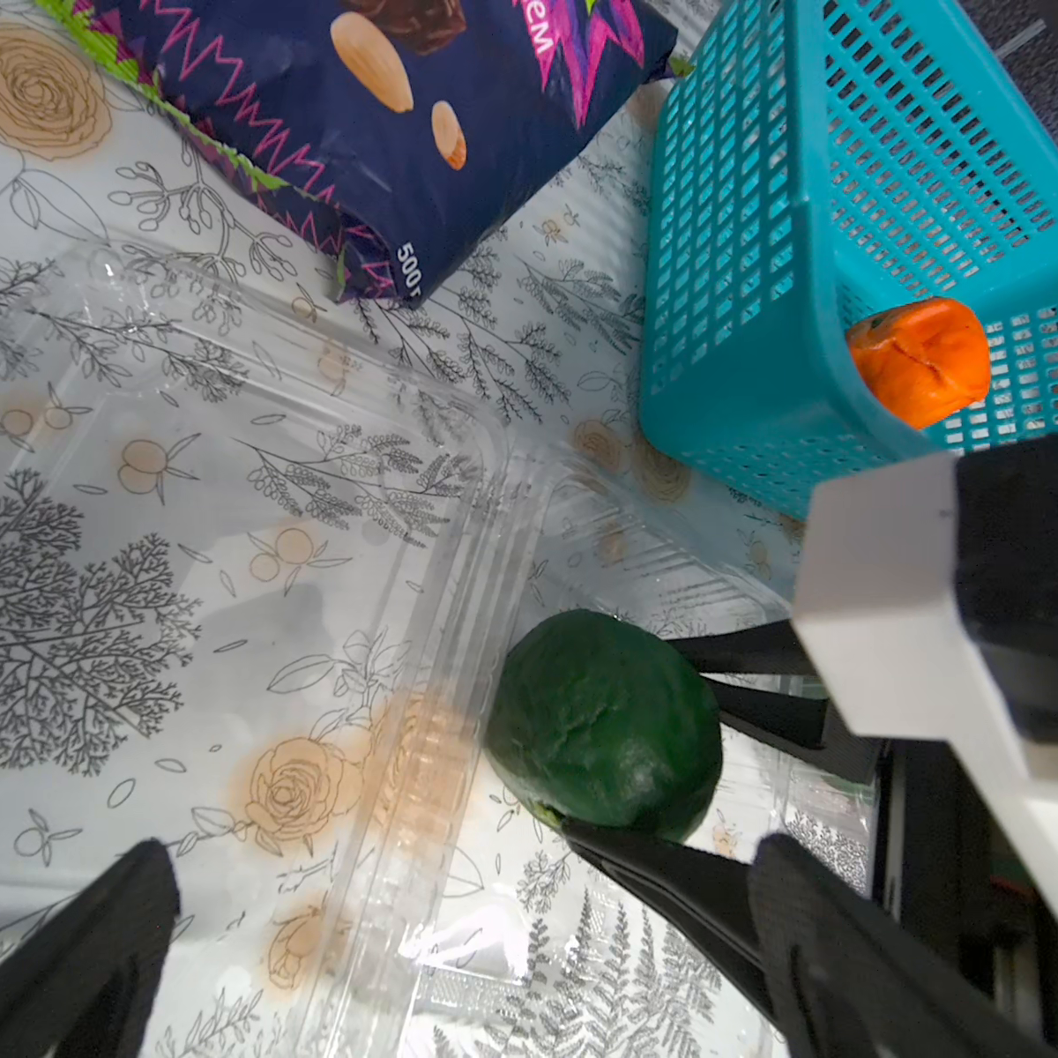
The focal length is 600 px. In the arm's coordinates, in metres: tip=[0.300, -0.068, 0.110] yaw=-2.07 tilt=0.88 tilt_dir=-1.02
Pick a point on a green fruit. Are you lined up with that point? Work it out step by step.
Green fruit: at (602, 736)
Where the gripper would land, going straight down: (289, 789)
Gap right in the picture ≈ 0.065 m
Gap up in the picture ≈ 0.015 m
Picture right, in the arm's axes = (cos(yaw), sin(yaw)) = (cos(-2.07), sin(-2.07)) = (-0.479, -0.878)
Picture up, in the arm's axes = (-sin(yaw), cos(yaw)) = (0.878, -0.479)
Move = gap right · picture right + gap up · picture up = 0.065 · (-0.479, -0.878) + 0.015 · (0.878, -0.479) = (-0.018, -0.064) m
New position = tip + move = (0.300, -0.068) + (-0.018, -0.064) = (0.282, -0.132) m
Length of the move = √((-0.018)² + (-0.064)²) = 0.066 m
Lined up (within 0.02 m)? 0.066 ≥ 0.02, so no
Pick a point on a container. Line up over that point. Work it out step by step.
Container: at (867, 182)
Where the gripper would land, going straight down: (289, 789)
Gap right in the picture ≈ 0.311 m
Gap up in the picture ≈ 0.305 m
Picture right, in the arm's axes = (cos(yaw), sin(yaw)) = (cos(-2.07), sin(-2.07)) = (-0.479, -0.878)
Picture up, in the arm's axes = (-sin(yaw), cos(yaw)) = (0.878, -0.479)
Move = gap right · picture right + gap up · picture up = 0.311 · (-0.479, -0.878) + 0.305 · (0.878, -0.479) = (0.119, -0.419) m
New position = tip + move = (0.300, -0.068) + (0.119, -0.419) = (0.419, -0.487) m
Length of the move = √(0.119² + (-0.419)²) = 0.436 m
Lined up before moving (within 0.02 m)? 0.436 ≥ 0.02, so no
